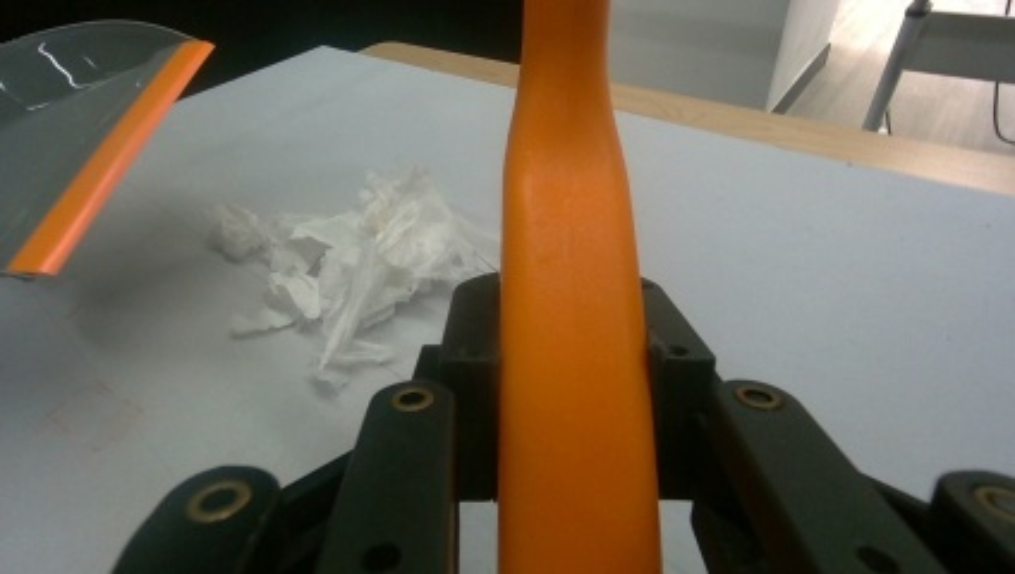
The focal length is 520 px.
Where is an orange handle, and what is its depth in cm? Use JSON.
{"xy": [580, 496], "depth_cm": 6.9}
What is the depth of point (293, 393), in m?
0.241
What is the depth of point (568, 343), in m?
0.078
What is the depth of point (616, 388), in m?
0.075
